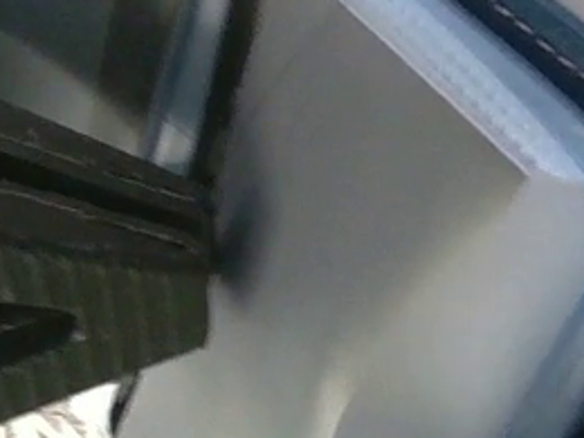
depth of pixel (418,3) It's 3.7 in away.
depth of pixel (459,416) It's 3.7 in away.
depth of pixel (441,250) It's 3.7 in away.
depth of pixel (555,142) It's 3.2 in away.
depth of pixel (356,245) It's 4.1 in away.
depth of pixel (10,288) It's 4.1 in away.
